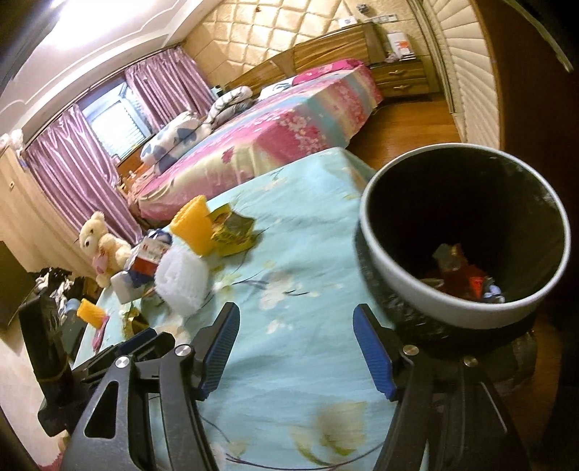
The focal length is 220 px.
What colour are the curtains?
The curtains are purple.
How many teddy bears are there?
There is one teddy bear.
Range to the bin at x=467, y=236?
0.194m
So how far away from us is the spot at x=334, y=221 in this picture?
0.218m
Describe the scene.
A gripper is held over a table with a pale blue floral cover in a bedroom. Several small items are gathered on the left of the table, and a large round bin is on the right. Behind the table are a bed with a floral cover and a window with curtains.
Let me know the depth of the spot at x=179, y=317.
0.237m
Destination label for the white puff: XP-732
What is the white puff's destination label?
The white puff's destination label is XP-732.
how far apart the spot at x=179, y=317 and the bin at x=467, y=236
0.348m
